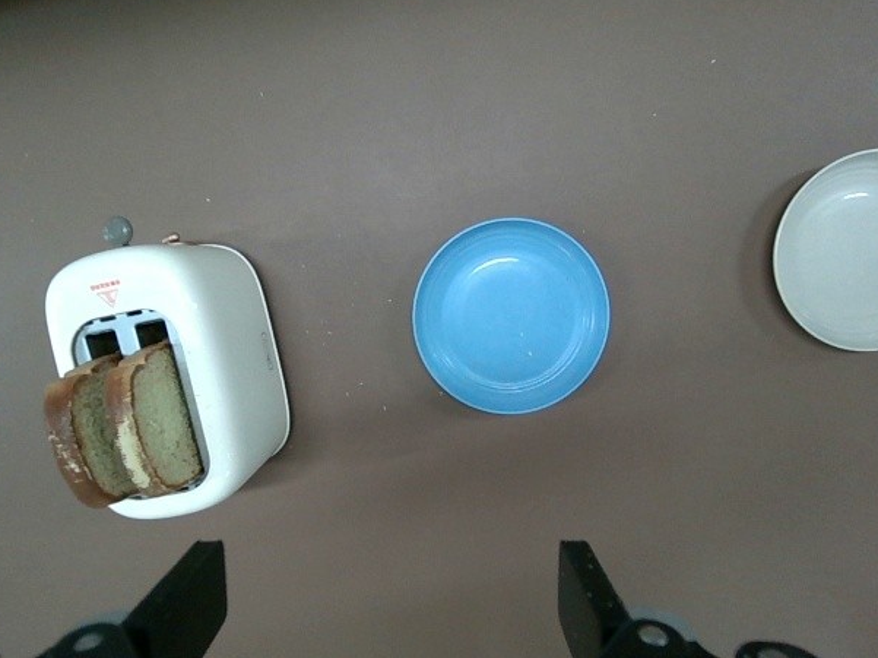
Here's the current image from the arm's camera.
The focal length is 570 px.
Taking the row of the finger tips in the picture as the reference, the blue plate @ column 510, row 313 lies above it.
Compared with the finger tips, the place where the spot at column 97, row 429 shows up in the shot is higher.
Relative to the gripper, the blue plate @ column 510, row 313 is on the right.
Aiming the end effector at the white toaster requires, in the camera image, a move up.
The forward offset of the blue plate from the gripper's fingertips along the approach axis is 43.2 cm.
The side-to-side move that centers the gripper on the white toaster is 15.9 cm left.
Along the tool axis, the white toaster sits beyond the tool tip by 31.4 cm.
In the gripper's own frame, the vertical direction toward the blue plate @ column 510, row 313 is up.
